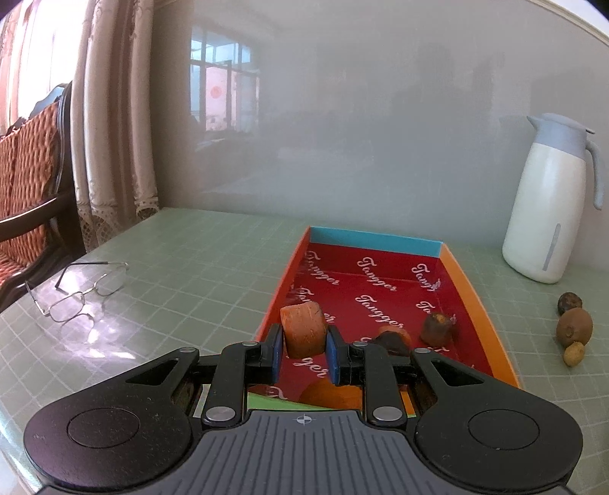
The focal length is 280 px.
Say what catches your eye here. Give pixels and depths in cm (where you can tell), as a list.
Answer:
- orange carrot chunk [303, 329]
- small yellowish fruit [573, 353]
- chair [27, 182]
- dark fruit [437, 328]: 23.0 cm
- red box [472, 293]: 22.0 cm
- orange fruit [329, 394]

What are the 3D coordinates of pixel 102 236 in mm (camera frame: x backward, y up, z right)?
(-522, 61, -454)

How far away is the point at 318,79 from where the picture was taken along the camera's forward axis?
0.425 m

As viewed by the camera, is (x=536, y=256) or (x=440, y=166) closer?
(x=536, y=256)

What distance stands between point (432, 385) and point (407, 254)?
0.903ft

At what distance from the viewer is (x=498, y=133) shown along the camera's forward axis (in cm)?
36.9

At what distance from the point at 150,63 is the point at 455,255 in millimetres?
722

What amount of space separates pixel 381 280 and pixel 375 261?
0.99 inches

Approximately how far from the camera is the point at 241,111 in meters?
0.487

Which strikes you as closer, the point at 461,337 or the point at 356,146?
the point at 461,337

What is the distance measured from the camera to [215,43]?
431 millimetres

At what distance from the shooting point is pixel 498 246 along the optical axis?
0.450m

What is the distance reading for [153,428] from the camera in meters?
0.050

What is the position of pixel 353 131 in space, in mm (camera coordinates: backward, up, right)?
(-452, 229, 87)

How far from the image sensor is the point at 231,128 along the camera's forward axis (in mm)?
507

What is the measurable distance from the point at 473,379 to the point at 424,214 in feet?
1.493

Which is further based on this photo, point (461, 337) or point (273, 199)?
point (273, 199)

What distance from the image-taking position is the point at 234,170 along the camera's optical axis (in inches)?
21.45
